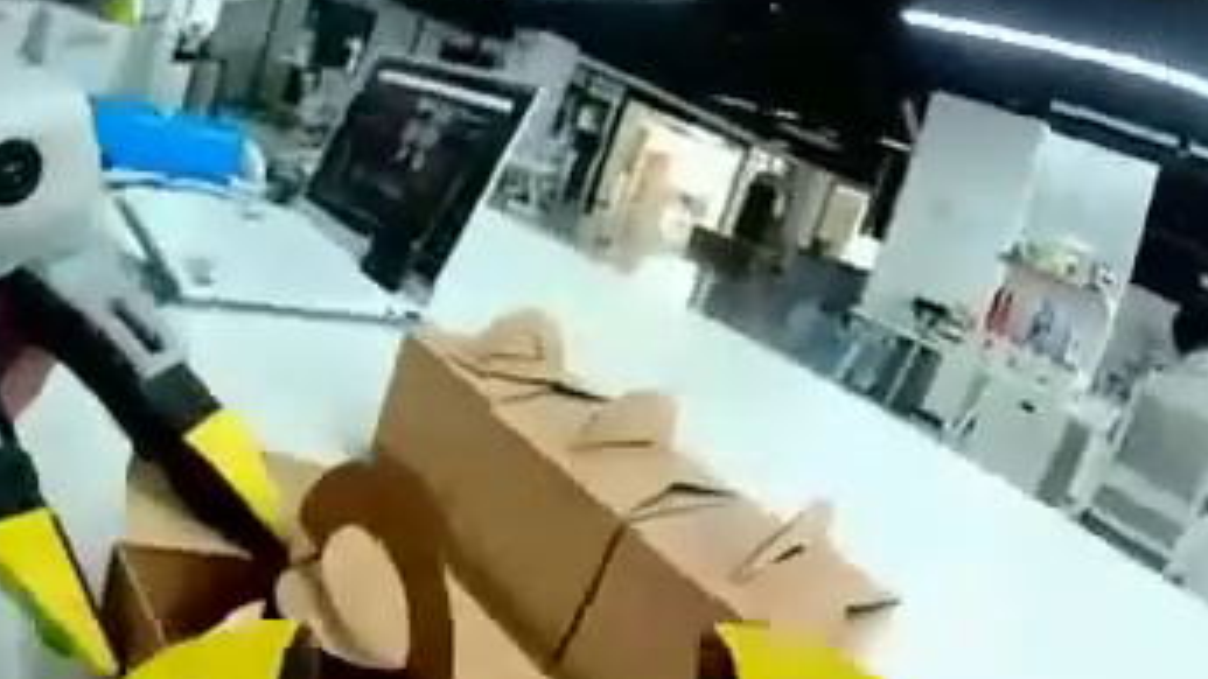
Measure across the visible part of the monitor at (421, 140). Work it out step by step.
Real size: about 23.2 cm
Edge pixels: (366, 251), (459, 67)
Size in pixels = sqrt((459 - 366)^2 + (251 - 67)^2) = 206 px
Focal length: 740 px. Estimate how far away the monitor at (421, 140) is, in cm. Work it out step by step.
Distance from the camera = focal length * real size / size in pixels = 740 * 23.2 / 206 = 83.3 cm
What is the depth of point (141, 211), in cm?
73.2
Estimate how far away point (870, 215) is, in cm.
485.9
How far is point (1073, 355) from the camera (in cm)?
288.1
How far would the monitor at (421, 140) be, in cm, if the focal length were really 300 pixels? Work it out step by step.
Distance from the camera = focal length * real size / size in pixels = 300 * 23.2 / 206 = 33.8 cm
